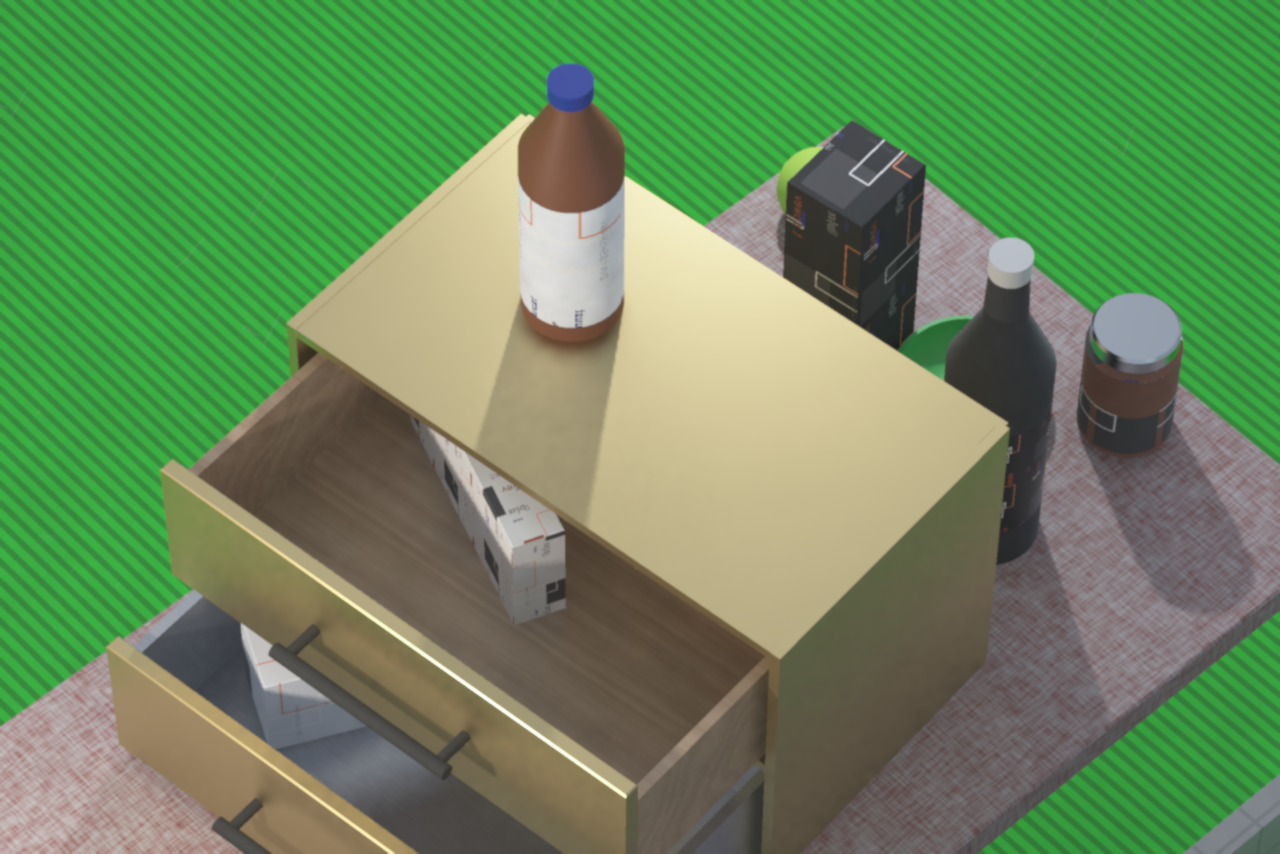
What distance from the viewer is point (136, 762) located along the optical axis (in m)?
3.55

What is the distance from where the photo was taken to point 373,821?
337.2cm

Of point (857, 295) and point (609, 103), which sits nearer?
point (857, 295)

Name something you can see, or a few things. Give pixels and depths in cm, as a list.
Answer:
- jar [1130,375]: 363.6 cm

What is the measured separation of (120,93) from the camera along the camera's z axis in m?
4.75

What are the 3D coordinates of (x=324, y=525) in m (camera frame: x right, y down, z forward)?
(-0.214, 0.067, 3.500)

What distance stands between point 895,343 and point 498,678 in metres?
0.48

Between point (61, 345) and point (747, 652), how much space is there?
4.236 ft

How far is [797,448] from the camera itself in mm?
3382

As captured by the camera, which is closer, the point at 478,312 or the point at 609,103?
the point at 478,312

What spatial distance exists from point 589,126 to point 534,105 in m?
1.45

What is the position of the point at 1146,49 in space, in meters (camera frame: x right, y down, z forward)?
(0.469, -0.350, 4.785)

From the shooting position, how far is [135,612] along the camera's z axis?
14.417 feet

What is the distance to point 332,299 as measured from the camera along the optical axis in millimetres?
3456

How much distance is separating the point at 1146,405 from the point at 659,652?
44.3 centimetres

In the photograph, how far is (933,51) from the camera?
478.3 cm

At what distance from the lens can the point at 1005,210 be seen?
4667mm
